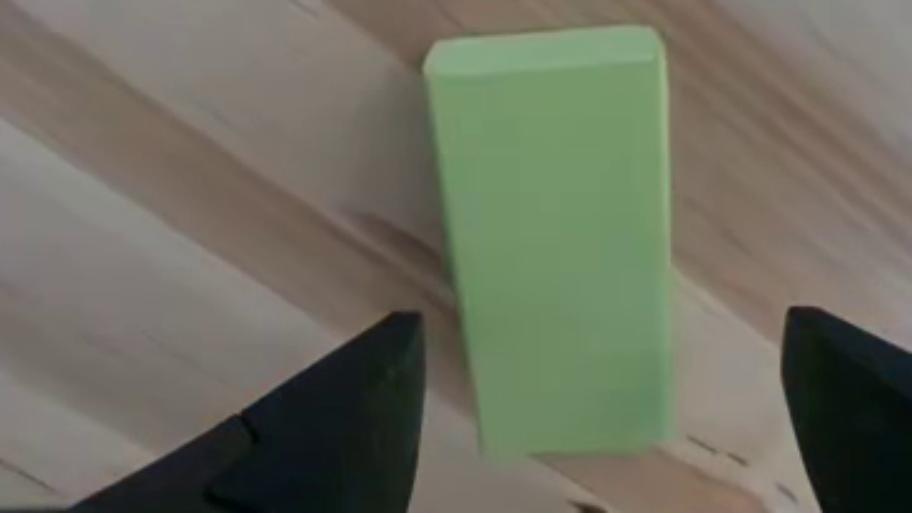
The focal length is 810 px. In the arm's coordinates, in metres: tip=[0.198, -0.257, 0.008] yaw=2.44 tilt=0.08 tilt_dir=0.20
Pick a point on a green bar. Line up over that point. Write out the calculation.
Green bar: pixel (551, 240)
Where the gripper would land: (612, 322)
Gap right in the picture ~ -0.008 m
Gap up in the picture ~ 0.013 m
Picture right, in the arm's axes = (cos(yaw), sin(yaw)) = (cos(2.44), sin(2.44)) = (-0.764, 0.645)
Picture up, in the arm's axes = (-sin(yaw), cos(yaw)) = (-0.645, -0.764)
Move = gap right * picture right + gap up * picture up = -0.008 * (-0.764, 0.645) + 0.013 * (-0.645, -0.764) = (-0.002, -0.015) m
Target = tip + move = (0.198, -0.257) + (-0.002, -0.015) = (0.196, -0.272) m
Distance to move = sqrt((-0.002)**2 + (-0.015)**2) = 0.015 m
Lined up before the move (within 0.02 m)? 0.015 < 0.02, so yes
